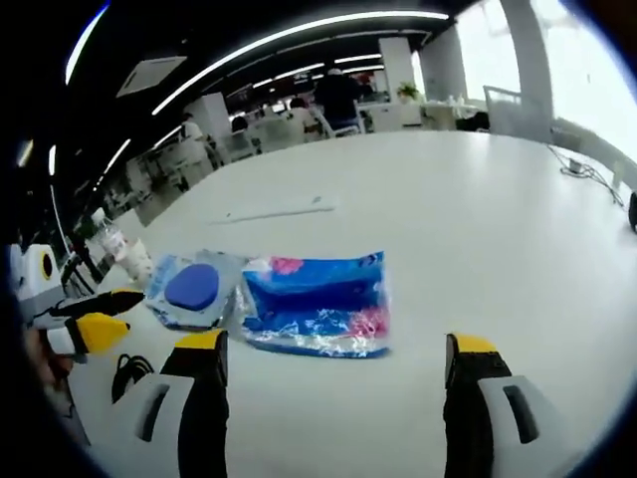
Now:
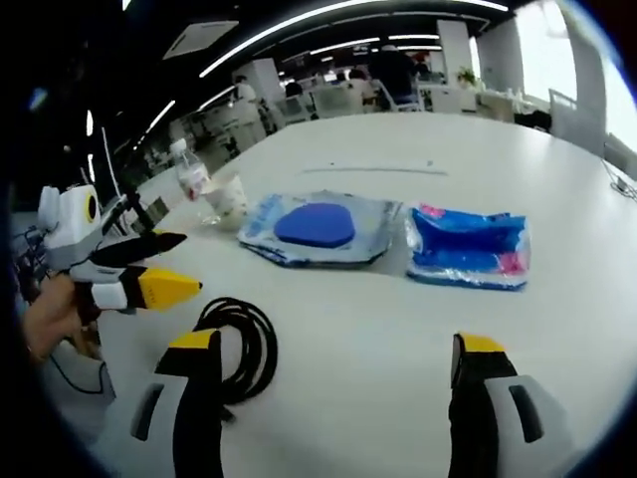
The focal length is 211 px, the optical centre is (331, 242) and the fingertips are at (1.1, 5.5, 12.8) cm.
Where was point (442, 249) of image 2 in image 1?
[283, 311]
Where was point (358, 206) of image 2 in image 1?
[227, 264]
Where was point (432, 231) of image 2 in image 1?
[266, 294]
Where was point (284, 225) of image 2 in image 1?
[171, 288]
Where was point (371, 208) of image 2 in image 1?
[236, 265]
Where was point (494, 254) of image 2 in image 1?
[350, 312]
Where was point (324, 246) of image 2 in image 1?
[191, 309]
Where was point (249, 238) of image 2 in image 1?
[149, 300]
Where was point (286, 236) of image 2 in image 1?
[170, 299]
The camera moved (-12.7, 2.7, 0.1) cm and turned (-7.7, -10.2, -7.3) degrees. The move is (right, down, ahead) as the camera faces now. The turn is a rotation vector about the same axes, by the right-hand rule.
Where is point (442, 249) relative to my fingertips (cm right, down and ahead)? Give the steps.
In image 1: (283, 311)
Lens distortion: too large to triangulate
Depth by eye ≈ 18.9 cm
Right of the camera ≈ 11.0 cm
Down from the camera ≈ 0.7 cm
Offset = (right, down, depth) - fingertips = (11.0, 0.7, 18.9) - (1.1, 5.5, 12.8) = (9.9, -4.8, 6.1) cm
Would the fingertips close on that exact spot? no
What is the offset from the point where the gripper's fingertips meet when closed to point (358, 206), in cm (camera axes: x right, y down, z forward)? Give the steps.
In image 1: (227, 264)
Lens distortion: too large to triangulate
Depth by eye ≈ 26.9 cm
Right of the camera ≈ 3.6 cm
Down from the camera ≈ -4.6 cm
Offset = (right, down, depth) - fingertips = (3.6, -4.6, 26.9) - (1.1, 5.5, 12.8) = (2.5, -10.1, 14.1) cm
Would the fingertips close on that exact spot? no
